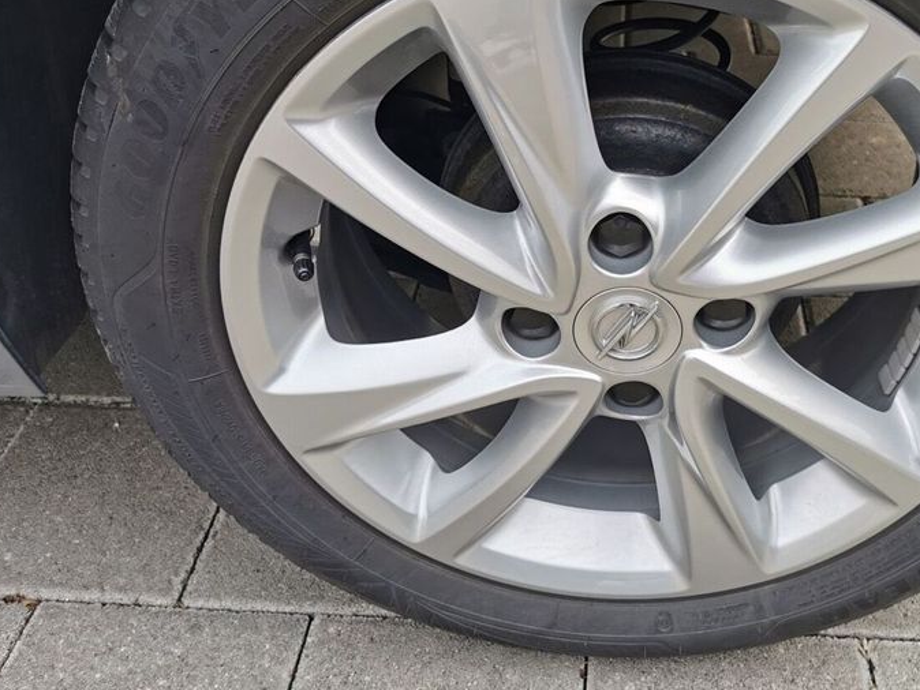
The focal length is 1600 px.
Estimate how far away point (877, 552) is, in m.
0.950
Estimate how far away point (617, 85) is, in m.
0.941
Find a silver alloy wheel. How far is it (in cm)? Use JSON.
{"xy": [598, 304], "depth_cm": 87.5}
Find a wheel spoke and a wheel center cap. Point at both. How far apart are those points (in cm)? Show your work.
Wheel spoke: at (878, 246), depth ≈ 86.1 cm
Wheel center cap: at (628, 330), depth ≈ 88.6 cm
Gap in the image plane ≈ 14.2 cm
Depth gap = 88.6 − 86.1 = 2.5 cm
Total distance = √(gap in the image plane² + depth gap²) = √(14.2² + 2.5²) = 14.4 cm
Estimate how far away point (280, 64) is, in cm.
81.6
